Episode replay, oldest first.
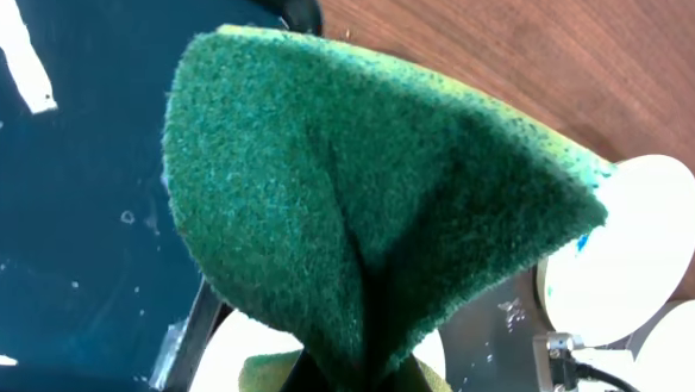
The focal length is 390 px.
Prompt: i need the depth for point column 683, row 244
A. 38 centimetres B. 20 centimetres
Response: A

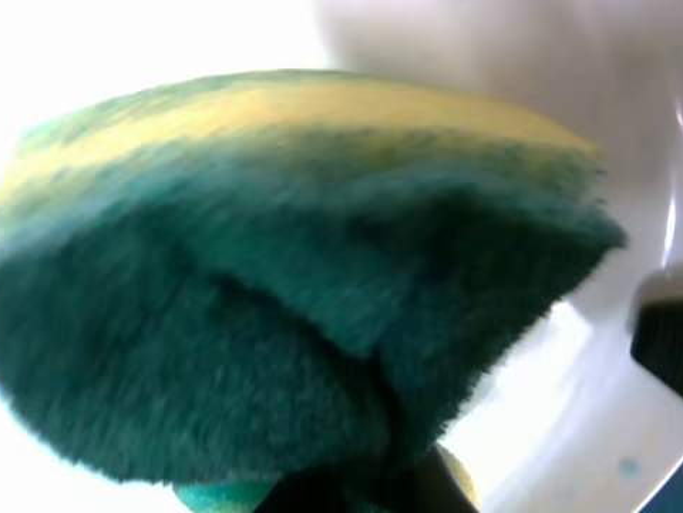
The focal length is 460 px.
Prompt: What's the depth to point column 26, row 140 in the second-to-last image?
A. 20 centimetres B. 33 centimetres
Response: A

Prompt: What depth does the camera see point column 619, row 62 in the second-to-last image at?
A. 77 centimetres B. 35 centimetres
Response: B

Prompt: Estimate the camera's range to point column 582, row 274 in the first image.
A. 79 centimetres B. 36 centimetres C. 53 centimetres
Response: B

